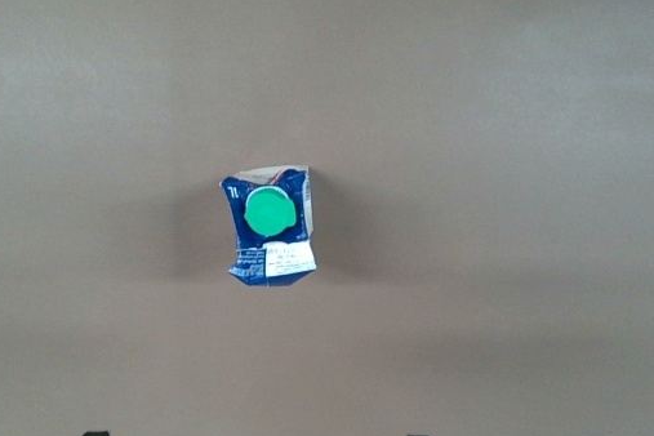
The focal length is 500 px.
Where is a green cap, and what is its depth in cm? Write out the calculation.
Location: (271, 209)
Endpoints: (258, 187), (280, 232)
Span in the image = √((280 - 258)² + (232 - 187)²) = 50 px
Real span ≈ 3.4 cm
Depth = focal length · real span / span in the image = 500 · 3.4 / 50 = 34.0 cm
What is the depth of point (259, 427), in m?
0.594
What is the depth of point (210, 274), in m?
0.554
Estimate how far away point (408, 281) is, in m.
0.553
